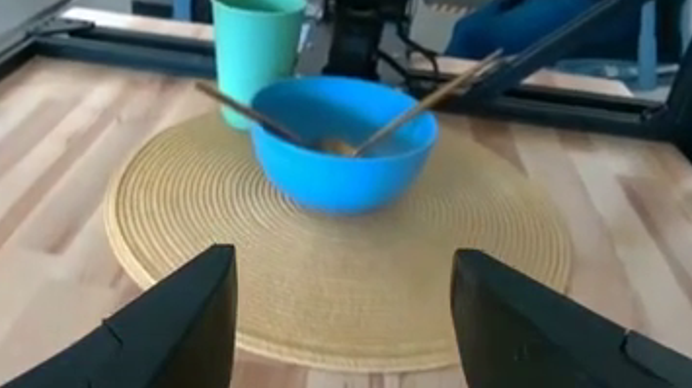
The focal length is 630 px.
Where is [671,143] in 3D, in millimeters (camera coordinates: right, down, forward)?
(389, -62, 785)

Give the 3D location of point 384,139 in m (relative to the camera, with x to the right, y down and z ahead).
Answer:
(0.034, -0.049, 0.572)

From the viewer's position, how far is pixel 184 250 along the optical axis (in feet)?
1.560

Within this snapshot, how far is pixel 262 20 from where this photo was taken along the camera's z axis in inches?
22.63

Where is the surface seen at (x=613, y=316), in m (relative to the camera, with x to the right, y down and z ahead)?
(0.198, 0.091, 0.489)

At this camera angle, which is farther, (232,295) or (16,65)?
(16,65)

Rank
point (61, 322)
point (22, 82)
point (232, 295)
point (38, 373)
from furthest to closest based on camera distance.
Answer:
point (22, 82), point (61, 322), point (232, 295), point (38, 373)

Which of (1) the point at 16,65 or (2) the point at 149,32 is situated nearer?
(1) the point at 16,65

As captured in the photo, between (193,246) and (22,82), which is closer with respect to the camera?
(193,246)

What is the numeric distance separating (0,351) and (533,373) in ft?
1.254

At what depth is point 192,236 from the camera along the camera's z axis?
0.491 metres

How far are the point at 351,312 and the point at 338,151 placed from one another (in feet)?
0.652

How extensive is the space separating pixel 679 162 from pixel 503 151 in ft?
0.681

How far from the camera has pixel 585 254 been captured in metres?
0.554

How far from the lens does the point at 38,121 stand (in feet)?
2.048

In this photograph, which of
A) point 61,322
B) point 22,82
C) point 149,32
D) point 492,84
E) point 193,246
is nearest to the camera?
point 61,322

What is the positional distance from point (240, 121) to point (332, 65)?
12.3cm

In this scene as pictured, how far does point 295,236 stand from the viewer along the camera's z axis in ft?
1.676

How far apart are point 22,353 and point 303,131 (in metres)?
0.314

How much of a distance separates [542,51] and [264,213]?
0.412 metres

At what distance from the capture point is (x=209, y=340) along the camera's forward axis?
81mm

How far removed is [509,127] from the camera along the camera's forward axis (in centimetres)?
76.7

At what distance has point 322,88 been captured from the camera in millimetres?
599
